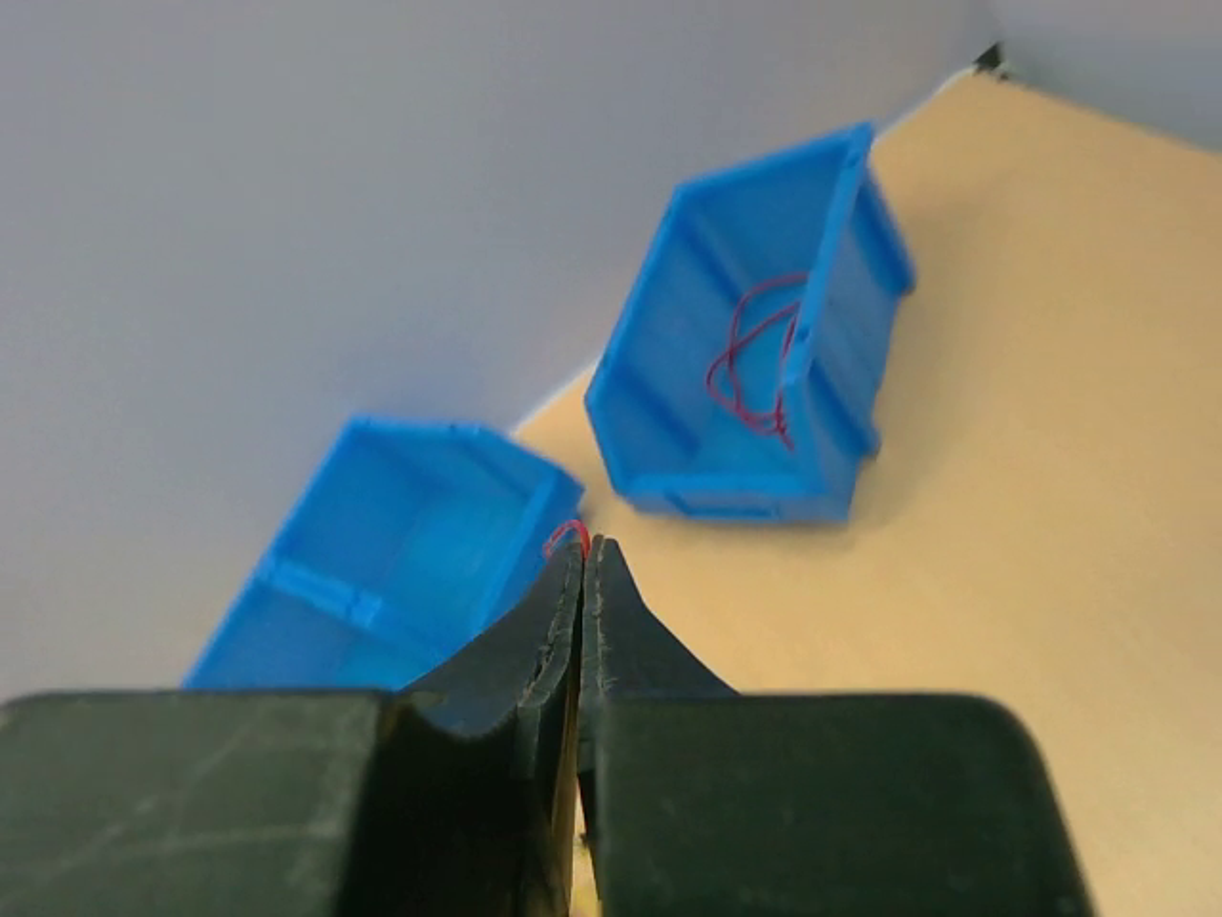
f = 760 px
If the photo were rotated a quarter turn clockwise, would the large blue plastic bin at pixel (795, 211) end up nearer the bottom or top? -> bottom
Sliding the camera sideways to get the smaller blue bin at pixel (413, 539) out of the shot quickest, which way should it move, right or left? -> right
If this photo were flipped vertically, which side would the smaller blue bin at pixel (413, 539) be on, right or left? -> left
